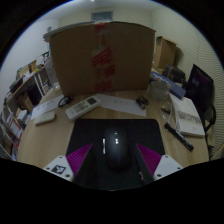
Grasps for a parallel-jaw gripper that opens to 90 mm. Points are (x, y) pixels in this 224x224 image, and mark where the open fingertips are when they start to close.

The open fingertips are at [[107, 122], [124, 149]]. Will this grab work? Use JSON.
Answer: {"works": false, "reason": "finger_hits_object"}

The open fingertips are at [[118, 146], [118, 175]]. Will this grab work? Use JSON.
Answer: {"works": false, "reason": "finger_hits_object"}

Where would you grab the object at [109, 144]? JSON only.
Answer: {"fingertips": [[100, 149], [133, 147]]}

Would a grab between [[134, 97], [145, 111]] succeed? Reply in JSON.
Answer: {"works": true}

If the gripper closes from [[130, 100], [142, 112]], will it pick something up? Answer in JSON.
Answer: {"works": false, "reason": "misses"}

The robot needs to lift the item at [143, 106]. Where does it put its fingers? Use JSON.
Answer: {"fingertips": [[134, 104], [149, 99]]}

